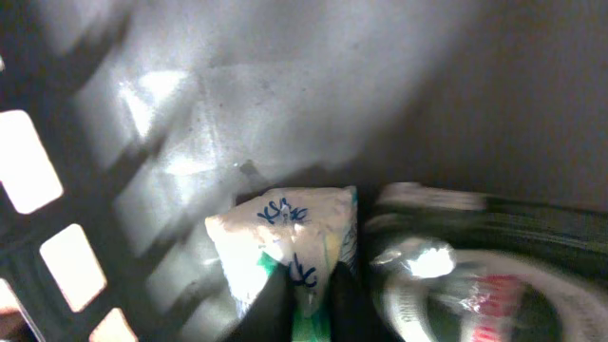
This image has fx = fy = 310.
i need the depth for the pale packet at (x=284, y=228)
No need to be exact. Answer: 3 inches
